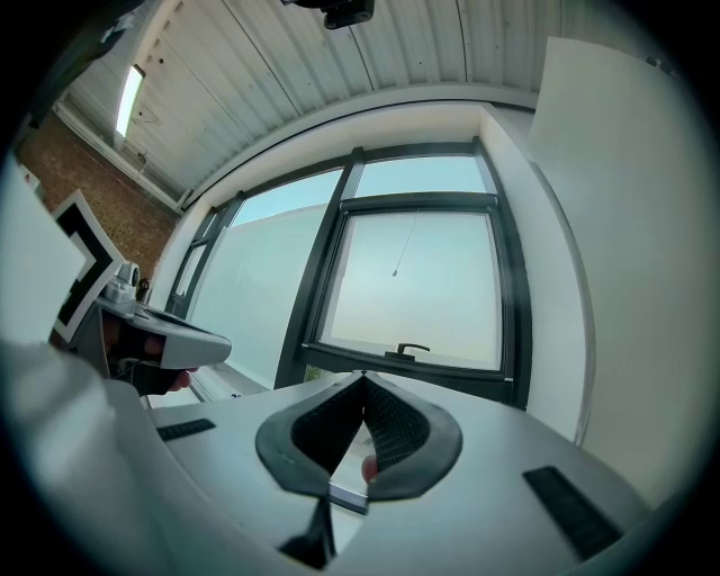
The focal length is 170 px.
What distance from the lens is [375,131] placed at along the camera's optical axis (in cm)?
101.0

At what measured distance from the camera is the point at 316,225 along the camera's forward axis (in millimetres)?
1064

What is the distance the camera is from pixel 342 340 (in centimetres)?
74.4

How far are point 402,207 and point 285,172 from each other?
1.459 meters

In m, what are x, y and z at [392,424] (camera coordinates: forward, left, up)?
(0.078, -0.016, -0.073)

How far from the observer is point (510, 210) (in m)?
0.590

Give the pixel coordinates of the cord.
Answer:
[395,272]

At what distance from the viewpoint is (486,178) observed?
2.483 feet

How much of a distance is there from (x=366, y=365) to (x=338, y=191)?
0.980 meters

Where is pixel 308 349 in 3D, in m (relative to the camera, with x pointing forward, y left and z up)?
(0.707, 0.238, -0.262)

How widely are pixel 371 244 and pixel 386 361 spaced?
22.96 inches

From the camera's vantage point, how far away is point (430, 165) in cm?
100.4

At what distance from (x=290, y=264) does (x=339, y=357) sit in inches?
26.12

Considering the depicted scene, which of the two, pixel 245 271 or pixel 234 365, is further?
pixel 245 271

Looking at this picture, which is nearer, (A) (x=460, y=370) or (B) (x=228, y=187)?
(A) (x=460, y=370)

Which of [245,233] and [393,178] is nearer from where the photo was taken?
[393,178]

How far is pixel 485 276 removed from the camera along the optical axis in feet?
2.123

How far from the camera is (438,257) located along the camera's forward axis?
2.458 ft
